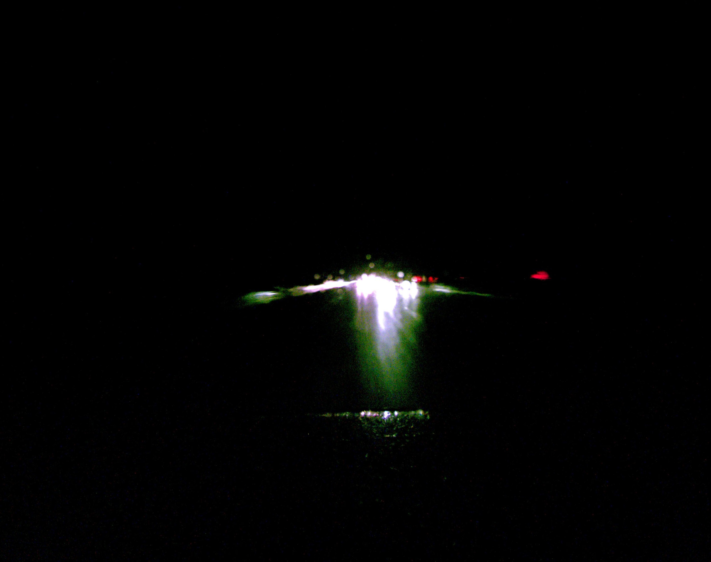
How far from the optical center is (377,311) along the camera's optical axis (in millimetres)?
13304

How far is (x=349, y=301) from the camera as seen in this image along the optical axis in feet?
62.2

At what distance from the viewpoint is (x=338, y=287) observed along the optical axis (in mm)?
51702

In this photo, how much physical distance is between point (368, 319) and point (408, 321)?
1.74 m

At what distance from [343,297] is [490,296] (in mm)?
12907

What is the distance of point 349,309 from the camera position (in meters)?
14.7

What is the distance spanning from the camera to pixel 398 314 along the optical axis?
39.3 ft

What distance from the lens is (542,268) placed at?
52.9 meters

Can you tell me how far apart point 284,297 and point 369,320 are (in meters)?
9.47

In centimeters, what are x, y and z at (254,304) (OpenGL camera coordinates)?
(-530, -107, -1300)

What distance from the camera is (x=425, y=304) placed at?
15715mm

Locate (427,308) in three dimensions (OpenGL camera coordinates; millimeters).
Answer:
(3930, -1349, -13876)

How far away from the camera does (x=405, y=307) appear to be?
14623mm

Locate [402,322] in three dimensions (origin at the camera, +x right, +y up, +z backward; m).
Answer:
(1.75, -1.48, -9.65)

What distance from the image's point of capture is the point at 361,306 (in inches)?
609

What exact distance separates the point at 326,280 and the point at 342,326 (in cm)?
3753
